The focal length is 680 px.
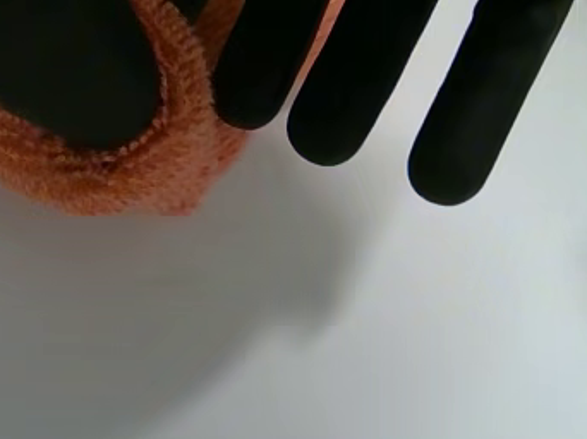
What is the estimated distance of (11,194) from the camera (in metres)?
0.13

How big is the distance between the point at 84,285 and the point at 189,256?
0.03 meters

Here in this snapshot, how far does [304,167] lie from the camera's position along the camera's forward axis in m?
0.19

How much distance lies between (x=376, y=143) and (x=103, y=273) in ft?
0.37

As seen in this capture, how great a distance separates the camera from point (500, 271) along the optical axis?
221 millimetres

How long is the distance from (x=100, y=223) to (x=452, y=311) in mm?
105

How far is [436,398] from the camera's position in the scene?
0.17m

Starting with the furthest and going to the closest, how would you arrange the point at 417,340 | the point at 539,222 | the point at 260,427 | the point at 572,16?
the point at 572,16
the point at 539,222
the point at 417,340
the point at 260,427

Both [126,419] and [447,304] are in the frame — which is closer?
[126,419]

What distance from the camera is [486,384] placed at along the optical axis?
0.609 ft

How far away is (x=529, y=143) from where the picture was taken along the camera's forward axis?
11.49 inches

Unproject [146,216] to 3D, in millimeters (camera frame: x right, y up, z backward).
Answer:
(-32, 1, -144)

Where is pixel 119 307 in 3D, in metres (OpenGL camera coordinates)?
(-0.034, -0.017, -0.129)

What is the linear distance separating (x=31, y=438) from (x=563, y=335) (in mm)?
174

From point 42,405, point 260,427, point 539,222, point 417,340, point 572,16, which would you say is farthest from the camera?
point 572,16

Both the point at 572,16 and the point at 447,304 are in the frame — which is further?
the point at 572,16

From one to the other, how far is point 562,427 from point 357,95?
0.396ft

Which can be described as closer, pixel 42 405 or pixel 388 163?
pixel 42 405

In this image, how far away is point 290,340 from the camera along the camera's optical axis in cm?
15.2

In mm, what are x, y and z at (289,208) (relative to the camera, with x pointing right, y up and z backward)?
(-1, 3, -175)

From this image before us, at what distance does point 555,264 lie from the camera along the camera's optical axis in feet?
0.81

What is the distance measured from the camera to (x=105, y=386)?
0.12 meters

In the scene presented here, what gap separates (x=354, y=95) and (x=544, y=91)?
0.24 metres
